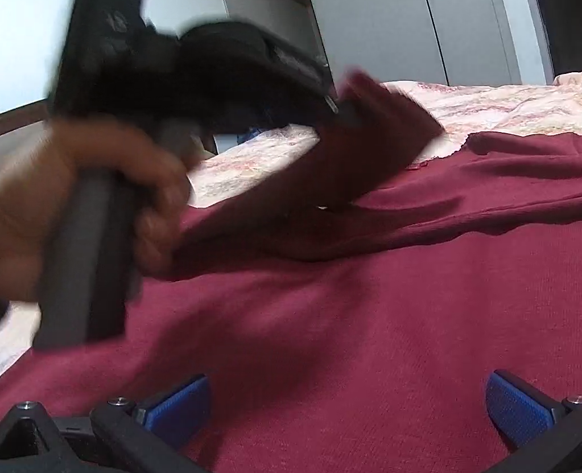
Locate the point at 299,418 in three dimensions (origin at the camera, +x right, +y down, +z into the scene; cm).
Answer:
(0.2, 6.4, 14.3)

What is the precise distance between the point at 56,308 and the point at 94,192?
54mm

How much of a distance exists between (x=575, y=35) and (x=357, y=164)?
4.176 meters

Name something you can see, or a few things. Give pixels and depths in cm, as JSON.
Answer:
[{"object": "sleeve", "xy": [344, 167], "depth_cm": 27.9}, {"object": "dark red sweater", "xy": [401, 315], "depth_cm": 18.4}]

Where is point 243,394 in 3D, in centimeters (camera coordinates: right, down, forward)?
(-2.1, 6.4, 16.6)

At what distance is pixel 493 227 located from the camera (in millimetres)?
221

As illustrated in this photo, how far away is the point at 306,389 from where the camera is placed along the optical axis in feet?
0.515

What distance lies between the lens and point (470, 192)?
0.282 meters

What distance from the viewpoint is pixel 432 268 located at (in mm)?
213

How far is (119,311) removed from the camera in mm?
183

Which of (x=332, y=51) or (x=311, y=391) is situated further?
(x=332, y=51)

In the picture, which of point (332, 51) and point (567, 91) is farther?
point (332, 51)

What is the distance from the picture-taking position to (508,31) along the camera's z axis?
217.8 centimetres

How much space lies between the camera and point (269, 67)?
0.632 ft

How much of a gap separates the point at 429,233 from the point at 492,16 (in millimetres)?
2651

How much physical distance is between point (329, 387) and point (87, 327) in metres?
0.105

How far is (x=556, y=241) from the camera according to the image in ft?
0.611

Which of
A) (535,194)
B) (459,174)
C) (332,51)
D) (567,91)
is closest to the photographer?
(535,194)
